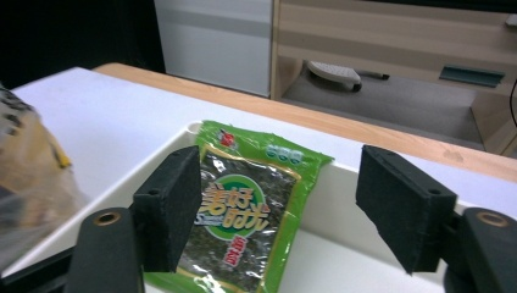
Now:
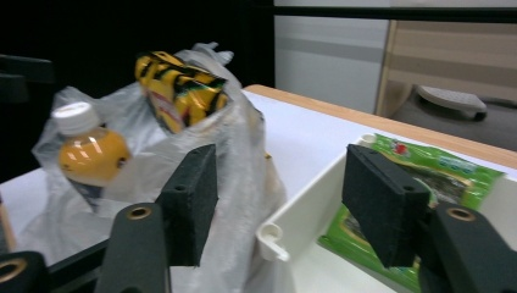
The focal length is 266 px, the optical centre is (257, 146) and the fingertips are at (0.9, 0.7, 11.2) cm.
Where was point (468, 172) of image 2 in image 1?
[296, 163]
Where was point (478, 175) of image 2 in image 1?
[305, 165]
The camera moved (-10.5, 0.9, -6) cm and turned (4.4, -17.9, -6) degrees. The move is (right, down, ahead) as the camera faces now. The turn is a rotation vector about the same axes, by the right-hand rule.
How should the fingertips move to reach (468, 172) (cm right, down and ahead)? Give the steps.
Same point in image 1: (296, 163)
Lens distortion: small
Corrected for the turn = (296, 163) rotated by (-4.4, 17.9, 6) degrees = (385, 196)
Parallax in x = 385 - 468 = -83 px
Pixels from centre = 385 - 257 = 128 px
Depth = (focal length * move right - pixels from centre * move ahead) / parallax = (266 * (-10.5) - 128 * (-6)) / (-83) = (-2793 - (-768)) / (-83) = -2025 / (-83) = 24.4 cm
Right of the camera: about 19.6 cm
Down from the camera: about 2.5 cm
Offset = (right, down, depth) - fingertips = (19.6, 2.5, 24.4) - (0.9, 0.7, 11.2) = (18.7, 1.8, 13.2) cm
Between the fingers? no
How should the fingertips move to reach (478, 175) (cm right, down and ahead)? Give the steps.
Same point in image 1: (305, 165)
Lens distortion: small
Corrected for the turn = (305, 165) rotated by (-4.4, 17.9, 6) degrees = (396, 200)
Parallax in x = 396 - 478 = -82 px
Pixels from centre = 396 - 257 = 139 px
Depth = (focal length * move right - pixels from centre * move ahead) / parallax = (266 * (-10.5) - 139 * (-6)) / (-82) = (-2793 - (-834)) / (-82) = -1959 / (-82) = 23.9 cm
Right of the camera: about 20.1 cm
Down from the camera: about 2.6 cm
Offset = (right, down, depth) - fingertips = (20.1, 2.6, 23.9) - (0.9, 0.7, 11.2) = (19.2, 1.9, 12.7) cm
Between the fingers? no
